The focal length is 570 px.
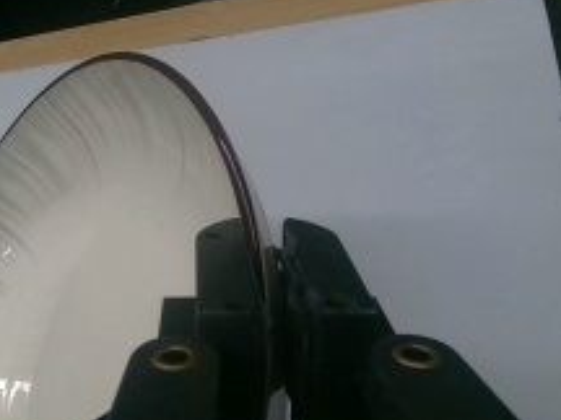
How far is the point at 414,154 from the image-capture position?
0.292 metres

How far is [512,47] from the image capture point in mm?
328

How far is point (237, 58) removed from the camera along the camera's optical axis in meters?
0.391

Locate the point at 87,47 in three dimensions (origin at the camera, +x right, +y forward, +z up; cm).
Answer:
(-17.5, 49.8, 14.7)

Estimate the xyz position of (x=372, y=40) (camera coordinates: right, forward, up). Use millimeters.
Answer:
(56, 364, 106)

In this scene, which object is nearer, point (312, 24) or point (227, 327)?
point (227, 327)

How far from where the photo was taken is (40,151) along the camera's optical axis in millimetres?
178

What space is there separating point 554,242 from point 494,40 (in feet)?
0.466

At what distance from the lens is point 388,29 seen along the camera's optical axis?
1.204 ft

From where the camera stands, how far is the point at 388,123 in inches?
12.28

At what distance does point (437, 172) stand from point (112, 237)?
0.170 metres

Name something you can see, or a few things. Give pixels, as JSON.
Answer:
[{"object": "plate", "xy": [58, 296]}]

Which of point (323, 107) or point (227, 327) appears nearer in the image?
point (227, 327)

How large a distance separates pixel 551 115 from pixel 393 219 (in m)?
0.094

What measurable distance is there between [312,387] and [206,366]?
0.017 meters

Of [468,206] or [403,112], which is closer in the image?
[468,206]

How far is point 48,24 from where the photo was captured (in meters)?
1.590

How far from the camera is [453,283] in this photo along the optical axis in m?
0.241
